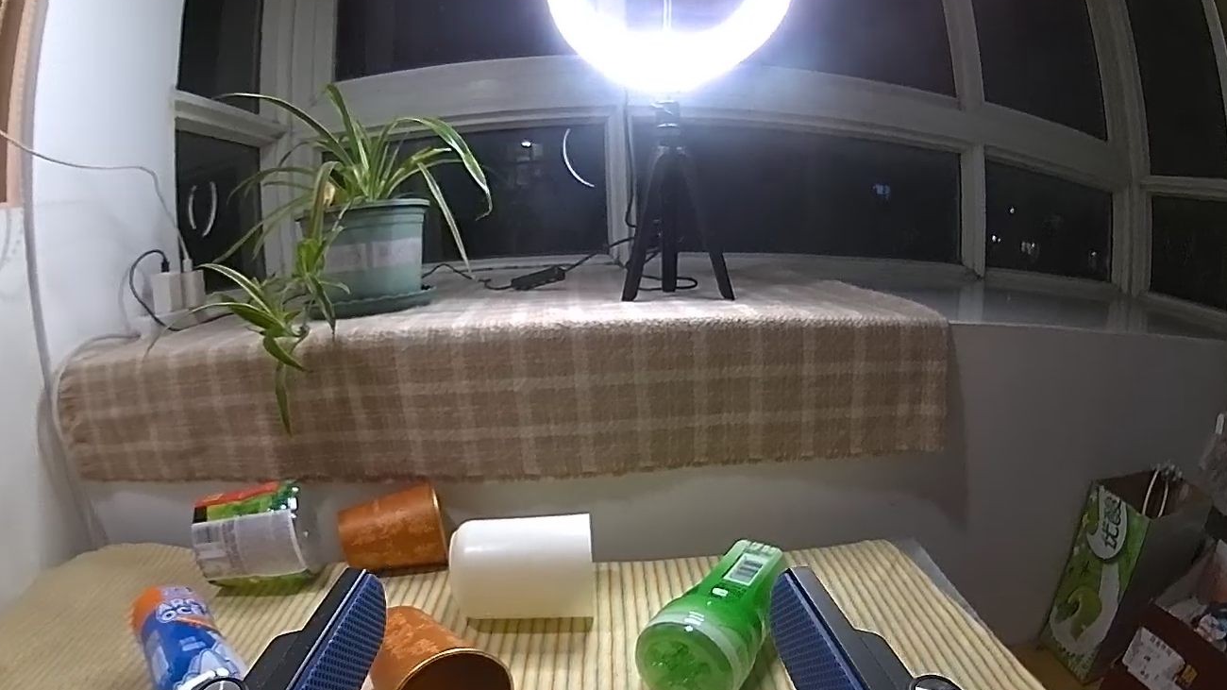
Should the camera swing right or left to bring the orange cup seen at (392,533) toward the centre of the view?
left
Treated as a south-up map, would the orange cup seen at (392,533) lie to the north of the green bottle seen at (696,653)?
no
If the arm picks up the green bottle seen at (696,653) and sets it down on the orange cup seen at (392,533), is its sideways motion in the image leftward?
yes
Suppose something hits the green bottle seen at (696,653) on the side next to the white cup seen at (507,567). Does the green bottle seen at (696,653) move right or left in the image?
right
Of the statements the orange cup seen at (392,533) is nearer or the green bottle seen at (696,653) is nearer, regarding closeness to the lens, which one holds?
the green bottle is nearer
After exchanging the positions of the green bottle seen at (696,653) and the orange cup seen at (392,533), would the camera see the orange cup seen at (392,533) as the more distant of the two?
no
